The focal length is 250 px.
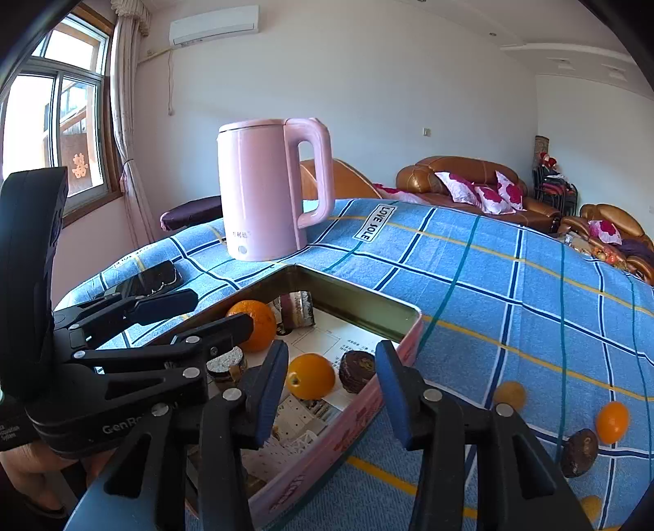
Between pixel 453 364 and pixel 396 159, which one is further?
pixel 396 159

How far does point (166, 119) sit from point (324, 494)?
98.49 inches

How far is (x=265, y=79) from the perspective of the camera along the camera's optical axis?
5.243ft

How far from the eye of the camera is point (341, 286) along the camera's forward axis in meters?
0.23

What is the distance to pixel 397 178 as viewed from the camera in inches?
91.66

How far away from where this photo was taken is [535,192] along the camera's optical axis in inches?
103.81

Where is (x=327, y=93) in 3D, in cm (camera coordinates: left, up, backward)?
(2.3, 169.9, -180.5)

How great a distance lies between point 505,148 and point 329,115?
100.36 inches

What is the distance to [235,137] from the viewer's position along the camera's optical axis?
29.3 centimetres

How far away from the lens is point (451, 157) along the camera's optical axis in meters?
2.26

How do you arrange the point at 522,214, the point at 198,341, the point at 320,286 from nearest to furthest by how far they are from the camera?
the point at 198,341 → the point at 320,286 → the point at 522,214

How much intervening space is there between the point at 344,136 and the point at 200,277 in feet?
7.22

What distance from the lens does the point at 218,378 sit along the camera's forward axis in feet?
0.52

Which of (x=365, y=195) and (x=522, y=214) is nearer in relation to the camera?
(x=365, y=195)

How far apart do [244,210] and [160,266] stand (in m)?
0.17

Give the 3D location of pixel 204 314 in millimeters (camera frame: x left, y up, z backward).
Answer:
(107, -28, -194)

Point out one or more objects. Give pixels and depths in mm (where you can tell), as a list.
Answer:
- small orange (311, 376): 159 mm
- yellowish fruit (509, 394): 133 mm
- dark fruit (578, 451)

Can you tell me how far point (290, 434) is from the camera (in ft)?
0.48
